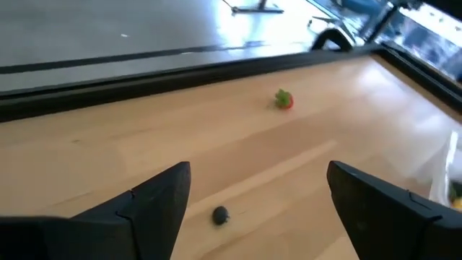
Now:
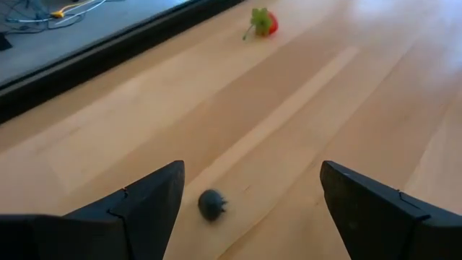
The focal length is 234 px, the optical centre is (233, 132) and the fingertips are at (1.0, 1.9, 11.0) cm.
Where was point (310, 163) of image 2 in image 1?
[287, 208]
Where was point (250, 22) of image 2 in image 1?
[274, 95]
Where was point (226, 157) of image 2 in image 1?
[235, 187]
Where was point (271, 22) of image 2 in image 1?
[289, 102]
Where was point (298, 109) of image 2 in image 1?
[289, 171]
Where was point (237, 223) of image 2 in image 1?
[232, 232]
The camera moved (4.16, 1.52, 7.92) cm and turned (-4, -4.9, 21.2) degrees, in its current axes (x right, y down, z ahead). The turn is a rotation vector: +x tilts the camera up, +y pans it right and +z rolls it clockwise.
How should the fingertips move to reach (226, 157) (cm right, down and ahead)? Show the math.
Match in image 1: (235, 187)
Lens distortion: small
Corrected for the turn = (235, 187) rotated by (4, 4.9, -21.2) degrees = (271, 163)
Shift in x = 271 - 226 = 45 px
Pixels from centre = 271 - 233 = 38 px
Depth = (focal length * move right - pixels from centre * move ahead) / shift = (234 * 4.16 - 38 * 7.92) / 45 = (973.44 - 300.96) / 45 = 672.48 / 45 = 14.9 cm
Right of the camera = (x - centre x) * depth / focal length = (226 - 233) * 14.9 / 234 = -0.4 cm
Down from the camera = (y - centre y) * depth / focal length = (157 - 132) * 14.9 / 234 = 1.6 cm
Offset = (right, down, depth) - fingertips = (-0.4, 1.6, 14.9) - (1.0, 1.9, 11.0) = (-1.4, -0.3, 3.9) cm
Would closing now pinch that exact spot? no
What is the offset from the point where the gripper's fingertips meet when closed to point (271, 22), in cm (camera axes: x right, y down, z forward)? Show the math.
Match in image 1: (289, 102)
Lens distortion: small
Corrected for the turn = (289, 102) rotated by (4, 4.9, -21.2) degrees = (293, 62)
Shift in y = 62 - 22 = 40 px
Pixels from centre = 62 - 132 = -70 px
Depth = (focal length * move down - pixels from centre * move ahead) / shift = (234 * 1.52 - (-70) * 7.92) / 40 = (355.68 - (-554.4)) / 40 = 910.08 / 40 = 22.8 cm
Right of the camera = (x - centre x) * depth / focal length = (271 - 233) * 22.8 / 234 = 3.7 cm
Down from the camera = (y - centre y) * depth / focal length = (22 - 132) * 22.8 / 234 = -10.7 cm
Offset = (right, down, depth) - fingertips = (3.7, -10.7, 22.8) - (1.0, 1.9, 11.0) = (2.7, -12.6, 11.8) cm
Would closing now pinch that exact spot? no
